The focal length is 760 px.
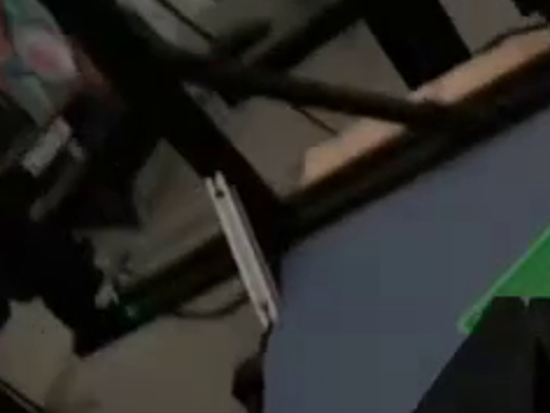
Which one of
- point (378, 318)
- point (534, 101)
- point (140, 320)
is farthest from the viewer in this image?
point (140, 320)

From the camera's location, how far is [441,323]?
55.4 centimetres

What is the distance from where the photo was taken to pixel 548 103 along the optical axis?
0.673 m

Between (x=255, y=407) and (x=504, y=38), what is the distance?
0.474 metres

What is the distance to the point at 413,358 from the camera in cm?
54.7

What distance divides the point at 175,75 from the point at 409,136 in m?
0.233

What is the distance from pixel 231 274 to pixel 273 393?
0.715 ft

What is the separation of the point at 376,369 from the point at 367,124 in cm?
36.8

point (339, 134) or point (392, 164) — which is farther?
point (339, 134)

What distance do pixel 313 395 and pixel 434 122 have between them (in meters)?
0.279

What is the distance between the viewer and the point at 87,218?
94.1 cm

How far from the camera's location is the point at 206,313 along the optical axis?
0.844m

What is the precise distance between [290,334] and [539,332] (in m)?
0.597

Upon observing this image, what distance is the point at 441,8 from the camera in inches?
47.07

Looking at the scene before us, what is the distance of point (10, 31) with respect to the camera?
377.1cm

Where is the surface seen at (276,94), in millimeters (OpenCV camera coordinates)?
(4, -102, 706)

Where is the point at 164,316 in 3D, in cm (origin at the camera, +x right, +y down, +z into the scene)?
(-11.4, 11.9, 87.7)

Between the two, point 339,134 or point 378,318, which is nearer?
point 378,318

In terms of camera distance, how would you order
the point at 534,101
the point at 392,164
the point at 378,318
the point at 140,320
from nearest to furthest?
the point at 378,318
the point at 534,101
the point at 392,164
the point at 140,320

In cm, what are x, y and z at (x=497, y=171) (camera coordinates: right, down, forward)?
(19.7, -3.1, 65.0)

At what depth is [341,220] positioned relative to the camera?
0.768 meters

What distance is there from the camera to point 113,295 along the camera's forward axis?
90.8cm

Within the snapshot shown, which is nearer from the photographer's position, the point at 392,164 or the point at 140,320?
the point at 392,164
